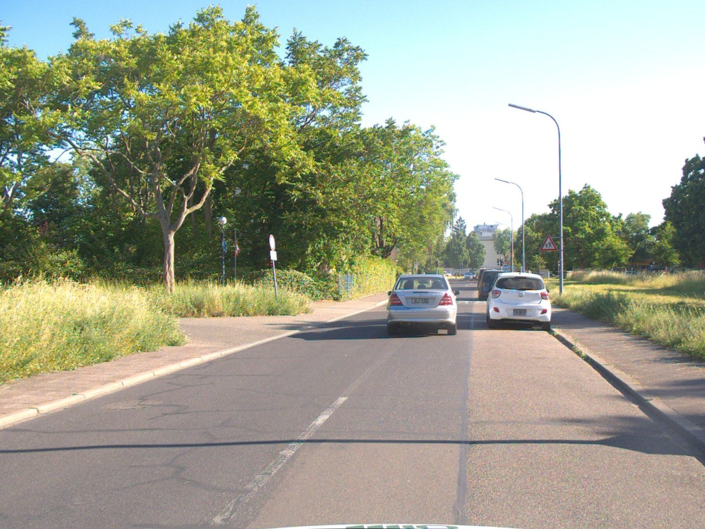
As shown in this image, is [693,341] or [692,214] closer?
[693,341]

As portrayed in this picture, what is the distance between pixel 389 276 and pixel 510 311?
3906 centimetres

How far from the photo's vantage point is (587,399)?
867 centimetres

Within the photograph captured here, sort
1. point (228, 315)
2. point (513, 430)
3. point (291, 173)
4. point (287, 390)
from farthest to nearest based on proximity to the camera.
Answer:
point (291, 173)
point (228, 315)
point (287, 390)
point (513, 430)

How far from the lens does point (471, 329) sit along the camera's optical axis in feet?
65.2

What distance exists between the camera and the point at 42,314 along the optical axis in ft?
39.3

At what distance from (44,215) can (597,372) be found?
2679 inches

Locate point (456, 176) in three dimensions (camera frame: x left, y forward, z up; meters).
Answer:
(-8.75, 59.62, 7.09)

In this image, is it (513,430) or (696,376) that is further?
(696,376)

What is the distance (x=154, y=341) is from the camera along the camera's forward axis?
14615mm

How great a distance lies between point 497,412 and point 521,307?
38.2 feet

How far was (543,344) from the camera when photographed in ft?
50.8

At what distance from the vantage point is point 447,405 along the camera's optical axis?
829 cm

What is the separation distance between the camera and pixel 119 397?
953 centimetres

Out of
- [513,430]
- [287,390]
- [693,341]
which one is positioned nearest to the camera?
[513,430]

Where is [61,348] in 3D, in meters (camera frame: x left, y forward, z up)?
(4.63, 11.43, -1.28)

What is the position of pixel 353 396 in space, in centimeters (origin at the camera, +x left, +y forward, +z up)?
(-1, 879, -156)

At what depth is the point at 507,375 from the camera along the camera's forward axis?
10.5m

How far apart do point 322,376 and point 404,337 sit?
6335mm

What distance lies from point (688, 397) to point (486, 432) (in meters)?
3.01

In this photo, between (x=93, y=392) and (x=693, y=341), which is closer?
(x=93, y=392)

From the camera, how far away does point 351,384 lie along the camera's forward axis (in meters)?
9.74

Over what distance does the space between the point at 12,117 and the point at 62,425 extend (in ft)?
80.5
